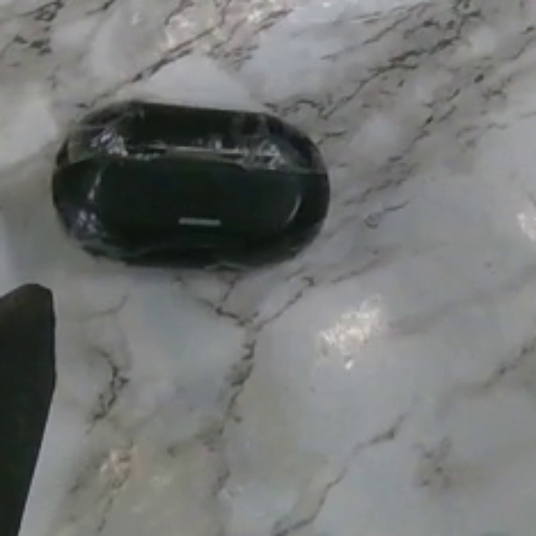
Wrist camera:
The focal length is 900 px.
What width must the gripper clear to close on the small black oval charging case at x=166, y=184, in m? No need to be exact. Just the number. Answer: 0.04
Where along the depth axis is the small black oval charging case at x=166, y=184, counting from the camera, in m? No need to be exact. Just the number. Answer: 0.21
